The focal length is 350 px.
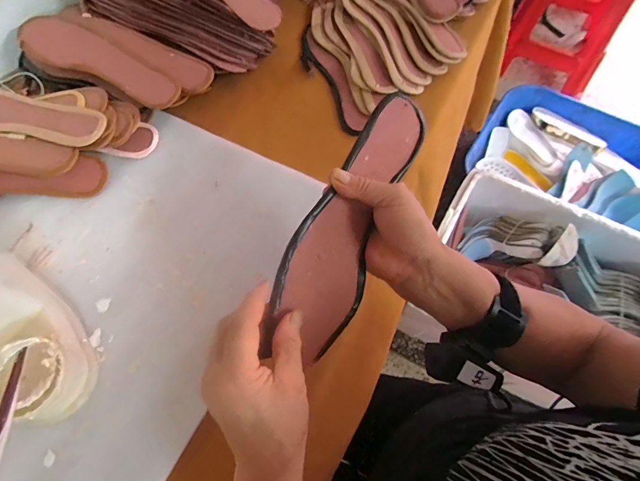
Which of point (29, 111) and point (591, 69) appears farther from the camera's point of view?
point (591, 69)

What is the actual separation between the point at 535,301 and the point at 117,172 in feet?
1.620

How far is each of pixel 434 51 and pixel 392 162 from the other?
279 millimetres

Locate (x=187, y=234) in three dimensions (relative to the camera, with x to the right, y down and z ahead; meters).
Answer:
(-0.154, -0.007, 0.412)

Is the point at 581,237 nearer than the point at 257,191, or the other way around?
the point at 257,191

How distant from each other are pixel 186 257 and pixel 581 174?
118.1 centimetres

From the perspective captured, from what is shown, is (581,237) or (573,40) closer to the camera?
(581,237)

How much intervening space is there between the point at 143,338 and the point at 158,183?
19.1 centimetres

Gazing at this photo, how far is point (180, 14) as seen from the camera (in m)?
0.494

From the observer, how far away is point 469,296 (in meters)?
0.293

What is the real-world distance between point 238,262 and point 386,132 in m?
0.210

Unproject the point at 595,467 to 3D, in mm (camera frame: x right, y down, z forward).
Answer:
(172, 142, 219)

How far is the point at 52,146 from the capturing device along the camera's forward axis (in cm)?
43.0

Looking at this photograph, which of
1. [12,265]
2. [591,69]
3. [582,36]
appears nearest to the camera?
[12,265]

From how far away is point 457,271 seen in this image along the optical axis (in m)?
0.288

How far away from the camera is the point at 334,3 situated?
56.1 centimetres

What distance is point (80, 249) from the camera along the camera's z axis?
1.364ft

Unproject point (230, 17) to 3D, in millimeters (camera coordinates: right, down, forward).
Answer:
(-122, -306, 485)

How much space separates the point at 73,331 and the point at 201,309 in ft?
0.421

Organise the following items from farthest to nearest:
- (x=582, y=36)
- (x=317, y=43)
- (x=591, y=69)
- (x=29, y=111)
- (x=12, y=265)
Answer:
(x=582, y=36), (x=591, y=69), (x=317, y=43), (x=29, y=111), (x=12, y=265)

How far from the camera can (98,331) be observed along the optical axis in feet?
1.221

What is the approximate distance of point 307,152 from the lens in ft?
1.587

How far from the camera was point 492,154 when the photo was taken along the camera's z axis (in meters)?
1.122
